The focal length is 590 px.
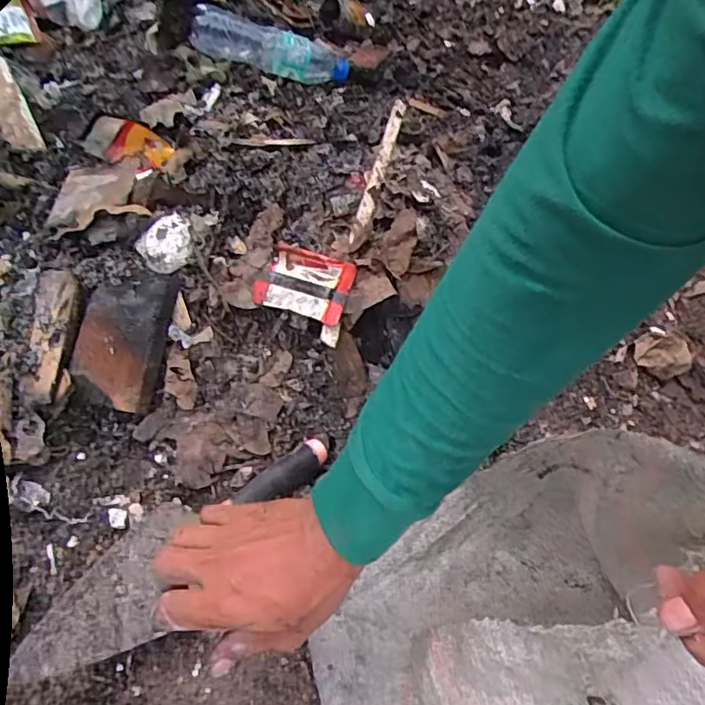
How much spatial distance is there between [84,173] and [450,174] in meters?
0.519

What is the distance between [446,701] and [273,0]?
3.729ft

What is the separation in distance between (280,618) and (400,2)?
1207 mm

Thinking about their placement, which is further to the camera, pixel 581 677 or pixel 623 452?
pixel 623 452

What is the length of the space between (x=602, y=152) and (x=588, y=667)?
0.321m

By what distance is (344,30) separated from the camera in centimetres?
105.9

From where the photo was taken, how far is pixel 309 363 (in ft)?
2.075

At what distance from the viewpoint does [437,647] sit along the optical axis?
0.469 meters

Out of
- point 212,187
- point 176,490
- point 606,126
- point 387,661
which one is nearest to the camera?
point 606,126

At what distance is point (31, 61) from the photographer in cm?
86.2

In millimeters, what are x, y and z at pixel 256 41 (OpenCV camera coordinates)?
(-150, -486, 918)

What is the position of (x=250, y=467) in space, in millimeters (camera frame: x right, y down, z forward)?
(-108, 122, 630)

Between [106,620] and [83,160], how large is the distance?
61.3 centimetres

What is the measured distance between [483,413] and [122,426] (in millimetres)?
448

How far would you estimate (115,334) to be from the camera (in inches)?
25.23

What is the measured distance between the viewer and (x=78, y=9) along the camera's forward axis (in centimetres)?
90.3

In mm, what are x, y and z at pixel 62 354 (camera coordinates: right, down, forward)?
(-309, 2, 626)

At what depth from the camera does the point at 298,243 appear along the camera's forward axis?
63.1 centimetres

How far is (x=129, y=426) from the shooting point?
641mm

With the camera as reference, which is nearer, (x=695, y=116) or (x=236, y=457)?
(x=695, y=116)

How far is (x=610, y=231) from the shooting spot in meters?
0.269

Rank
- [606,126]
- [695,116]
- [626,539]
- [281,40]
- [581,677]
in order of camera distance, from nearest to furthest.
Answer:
[695,116] < [606,126] < [581,677] < [626,539] < [281,40]

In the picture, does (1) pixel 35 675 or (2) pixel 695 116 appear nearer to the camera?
(2) pixel 695 116
